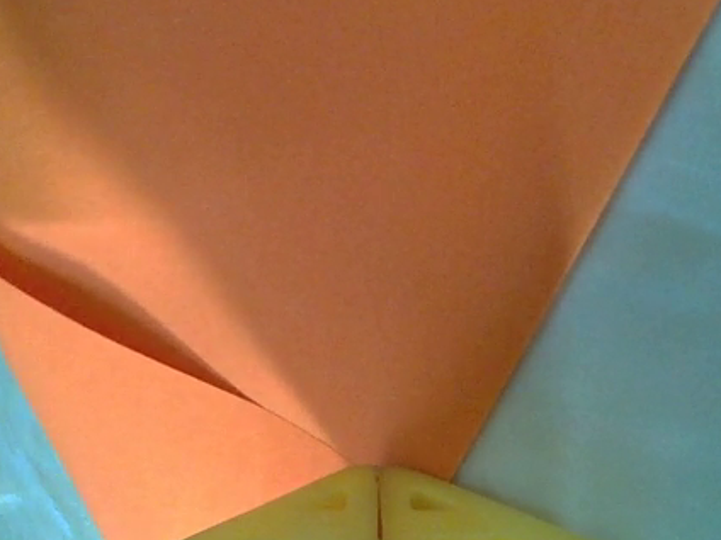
the spot at (286,311) range from camera:
0.10 meters
estimated depth of the spot at (415,342):
0.08 meters
camera range to the spot at (368,111):
0.08 meters
camera range to the spot at (471,112):
0.07 meters
distance camera to the spot at (391,235):
0.08 meters
the spot at (210,182) z distance from camera:
0.10 meters
the spot at (335,476) depth (from camera):
0.09 meters
